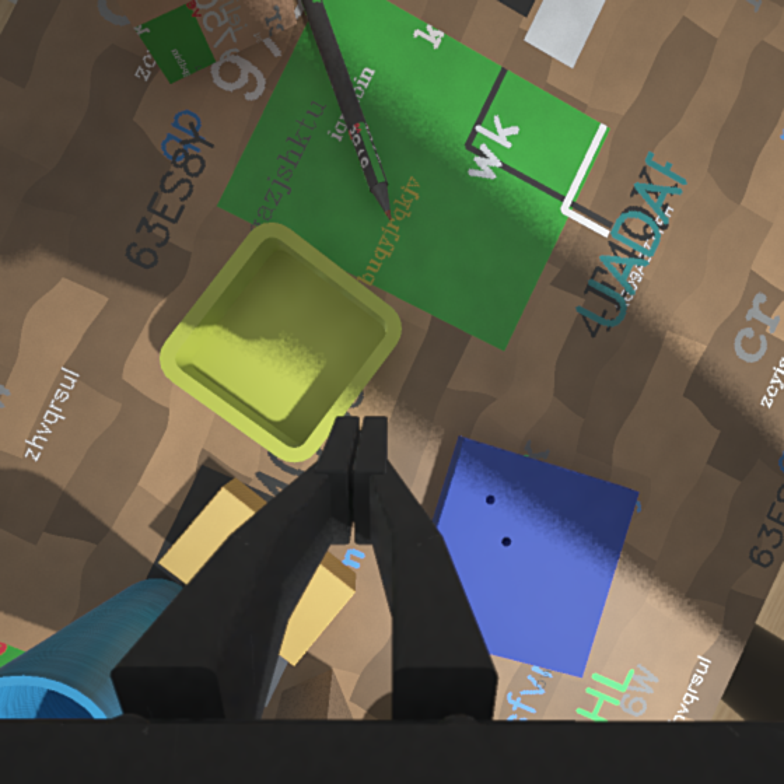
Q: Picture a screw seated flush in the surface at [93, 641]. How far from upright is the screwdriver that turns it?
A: 83°
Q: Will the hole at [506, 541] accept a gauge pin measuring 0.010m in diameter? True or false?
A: false
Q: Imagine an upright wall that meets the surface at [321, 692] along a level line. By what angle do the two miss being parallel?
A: 0°
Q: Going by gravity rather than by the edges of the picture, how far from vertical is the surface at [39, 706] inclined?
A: 7°
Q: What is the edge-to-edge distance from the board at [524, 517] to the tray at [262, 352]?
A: 0.058m
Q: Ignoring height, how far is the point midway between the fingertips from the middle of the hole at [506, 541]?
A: 0.100m
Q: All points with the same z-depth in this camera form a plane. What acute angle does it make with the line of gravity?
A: 86°
